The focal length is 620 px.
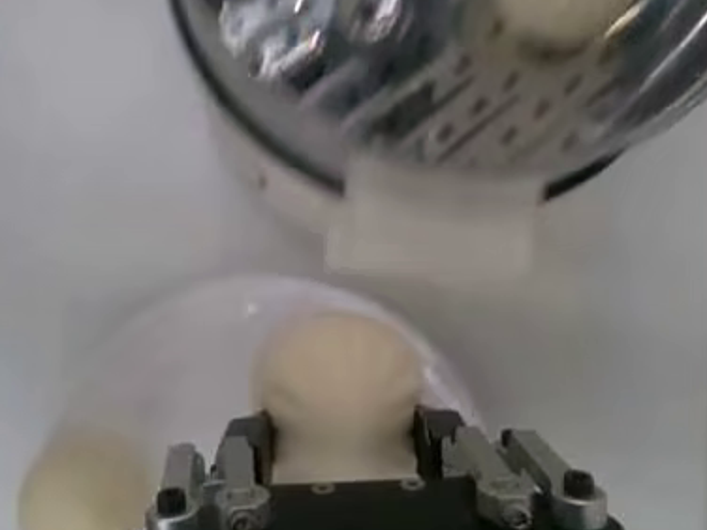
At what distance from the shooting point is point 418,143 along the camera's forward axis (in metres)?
0.33

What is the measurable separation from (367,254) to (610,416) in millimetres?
304

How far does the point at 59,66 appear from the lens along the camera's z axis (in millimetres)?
461

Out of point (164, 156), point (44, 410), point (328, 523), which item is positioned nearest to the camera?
point (328, 523)

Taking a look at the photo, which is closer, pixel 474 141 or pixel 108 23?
pixel 474 141

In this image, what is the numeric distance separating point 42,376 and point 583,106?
0.39 meters

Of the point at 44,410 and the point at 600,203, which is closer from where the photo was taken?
the point at 44,410

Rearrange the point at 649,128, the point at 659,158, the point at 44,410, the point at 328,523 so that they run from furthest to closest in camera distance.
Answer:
the point at 659,158
the point at 44,410
the point at 649,128
the point at 328,523

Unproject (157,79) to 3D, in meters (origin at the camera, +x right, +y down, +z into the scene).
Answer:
(-0.152, -0.142, 0.472)

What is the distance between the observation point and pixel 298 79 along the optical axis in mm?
327

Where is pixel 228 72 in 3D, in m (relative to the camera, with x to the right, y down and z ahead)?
(-0.061, -0.093, 0.299)

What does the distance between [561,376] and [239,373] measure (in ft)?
0.80

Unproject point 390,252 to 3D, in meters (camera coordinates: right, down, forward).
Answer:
(0.015, -0.005, 0.273)

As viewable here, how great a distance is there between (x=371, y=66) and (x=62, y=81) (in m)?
0.26

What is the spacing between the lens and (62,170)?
17.58 inches

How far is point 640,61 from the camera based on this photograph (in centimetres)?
34.4

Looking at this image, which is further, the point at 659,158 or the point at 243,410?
the point at 659,158

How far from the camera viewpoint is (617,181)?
0.52 m

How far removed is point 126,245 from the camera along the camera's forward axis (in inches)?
17.49

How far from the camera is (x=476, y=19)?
347mm

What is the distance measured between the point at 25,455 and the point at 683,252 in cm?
52.0

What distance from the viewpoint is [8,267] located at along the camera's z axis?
1.397 feet

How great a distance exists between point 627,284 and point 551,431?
13.2cm
